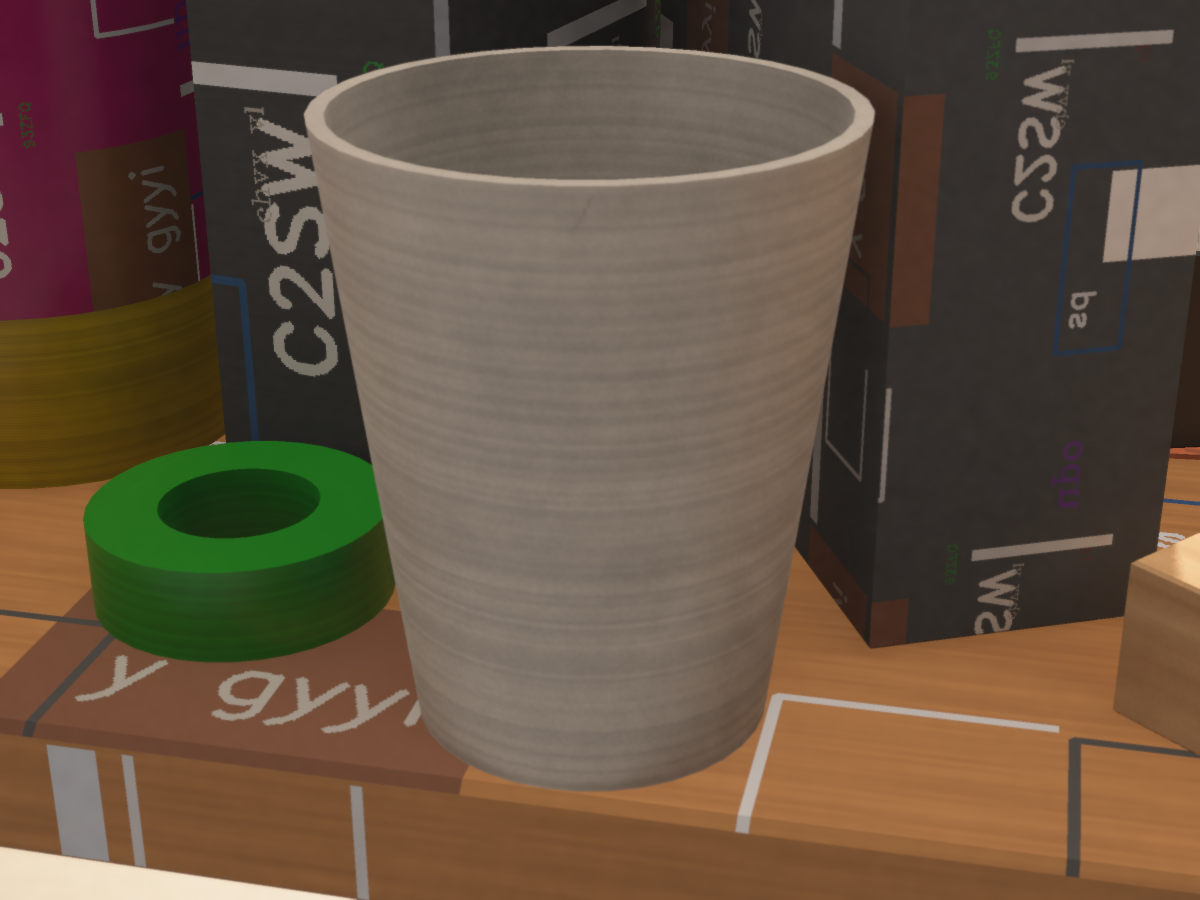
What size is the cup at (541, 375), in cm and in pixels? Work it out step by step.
Real size ≈ 12.9 cm
Endpoints: (469, 764), (602, 46)
Apparent size = √((602 − 469)² + (764 − 46)²) = 730 px
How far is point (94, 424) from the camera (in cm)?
42.2
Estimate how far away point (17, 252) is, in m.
0.402
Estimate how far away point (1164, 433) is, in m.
0.354
